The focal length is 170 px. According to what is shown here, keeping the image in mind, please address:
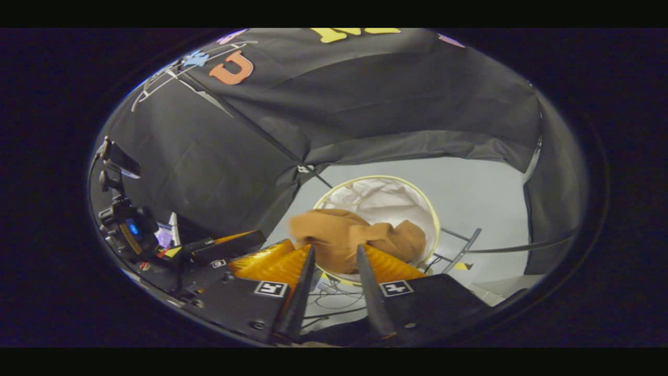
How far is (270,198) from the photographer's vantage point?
1.287m

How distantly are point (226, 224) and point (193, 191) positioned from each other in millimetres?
406

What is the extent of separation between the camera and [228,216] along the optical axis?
1096mm

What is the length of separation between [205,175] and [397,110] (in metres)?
1.257

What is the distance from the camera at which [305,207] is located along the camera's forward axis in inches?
49.91

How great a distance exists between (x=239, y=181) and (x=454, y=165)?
1479 millimetres

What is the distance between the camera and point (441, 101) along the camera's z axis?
0.556 m

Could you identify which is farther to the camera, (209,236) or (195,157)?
(209,236)

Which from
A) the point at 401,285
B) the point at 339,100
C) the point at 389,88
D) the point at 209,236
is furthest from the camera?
the point at 209,236

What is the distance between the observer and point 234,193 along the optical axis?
3.521 feet

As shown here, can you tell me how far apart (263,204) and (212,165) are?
558 millimetres

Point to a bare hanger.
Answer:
[156,83]

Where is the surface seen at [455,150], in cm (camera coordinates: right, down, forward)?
(73.1, -28.9, 78.2)

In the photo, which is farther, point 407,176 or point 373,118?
point 407,176

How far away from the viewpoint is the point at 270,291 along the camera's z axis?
0.066 m

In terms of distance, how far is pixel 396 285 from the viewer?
0.071 meters

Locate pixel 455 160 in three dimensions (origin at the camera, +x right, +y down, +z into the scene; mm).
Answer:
(785, -237, 854)

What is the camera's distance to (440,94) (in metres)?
0.522
